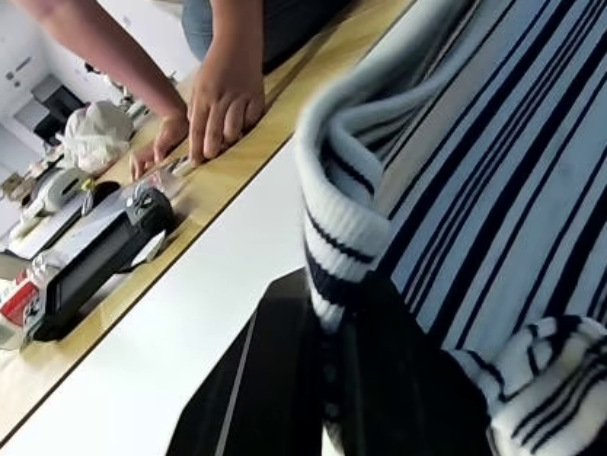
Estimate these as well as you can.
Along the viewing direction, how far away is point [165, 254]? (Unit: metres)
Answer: 0.465
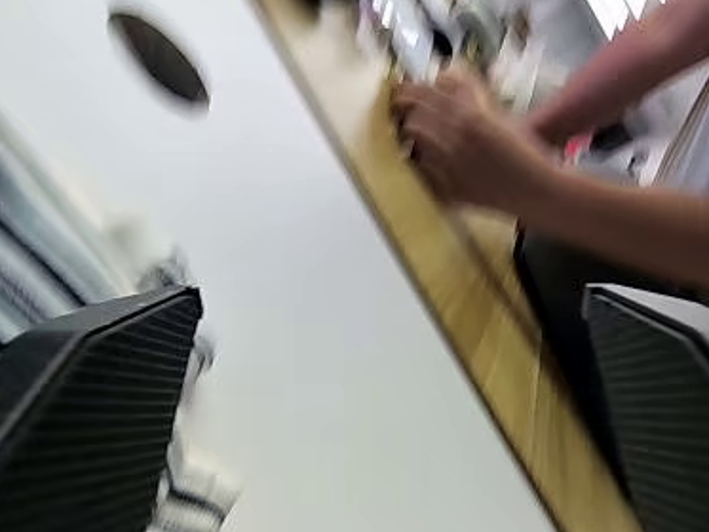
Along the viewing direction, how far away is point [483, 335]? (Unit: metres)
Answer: 0.440
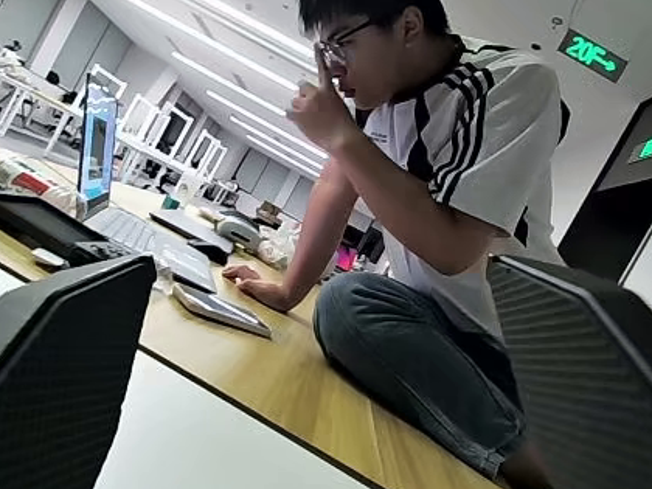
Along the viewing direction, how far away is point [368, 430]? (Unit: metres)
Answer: 0.567
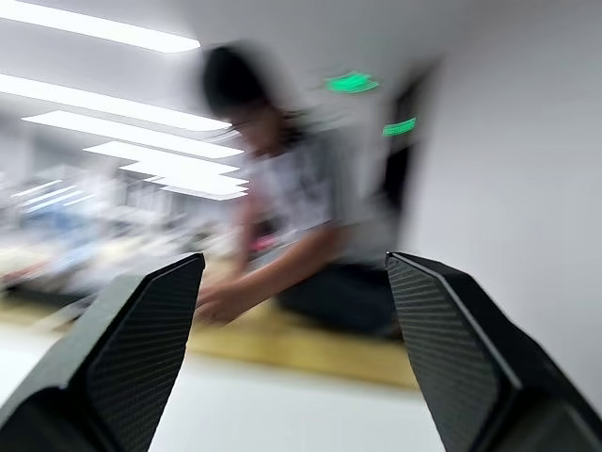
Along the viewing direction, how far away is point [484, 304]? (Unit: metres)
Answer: 0.063
